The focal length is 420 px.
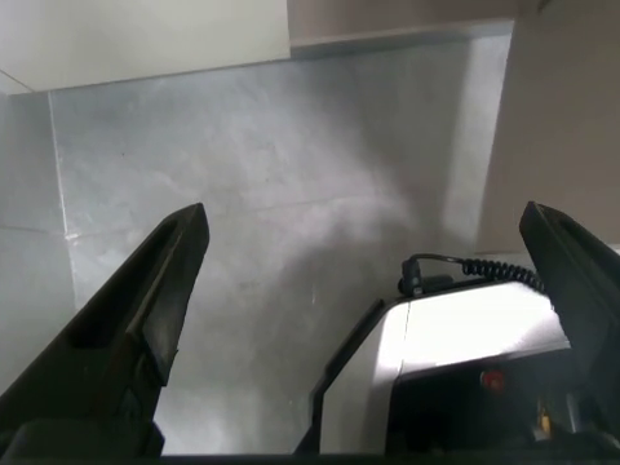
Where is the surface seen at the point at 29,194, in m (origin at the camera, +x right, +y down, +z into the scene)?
(-0.446, -0.060, 0.691)

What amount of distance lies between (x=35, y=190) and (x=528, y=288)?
2.491 ft

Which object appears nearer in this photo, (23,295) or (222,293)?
(23,295)

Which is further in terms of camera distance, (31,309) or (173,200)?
(173,200)

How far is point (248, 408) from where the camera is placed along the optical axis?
2.491 feet

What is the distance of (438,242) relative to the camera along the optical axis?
0.780 meters

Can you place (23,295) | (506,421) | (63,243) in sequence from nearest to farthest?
(506,421)
(23,295)
(63,243)

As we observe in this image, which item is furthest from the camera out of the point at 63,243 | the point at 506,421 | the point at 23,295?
the point at 63,243

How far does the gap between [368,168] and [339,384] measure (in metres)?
0.418

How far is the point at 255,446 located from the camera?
756mm

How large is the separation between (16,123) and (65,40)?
213mm

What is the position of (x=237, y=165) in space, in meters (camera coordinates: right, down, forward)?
(-0.133, -0.123, 0.787)

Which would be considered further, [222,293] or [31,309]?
[222,293]

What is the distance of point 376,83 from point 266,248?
37.6cm

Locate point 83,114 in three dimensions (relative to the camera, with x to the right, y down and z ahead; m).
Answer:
(-0.408, -0.213, 0.781)

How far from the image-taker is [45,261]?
2.315 ft

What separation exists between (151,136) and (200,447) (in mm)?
566

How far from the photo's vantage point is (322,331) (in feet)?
2.522

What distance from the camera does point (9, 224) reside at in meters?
0.639

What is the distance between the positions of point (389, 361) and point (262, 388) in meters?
0.336

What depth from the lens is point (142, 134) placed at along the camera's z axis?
785 mm

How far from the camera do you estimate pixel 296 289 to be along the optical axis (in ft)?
2.530

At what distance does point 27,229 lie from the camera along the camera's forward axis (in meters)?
0.677
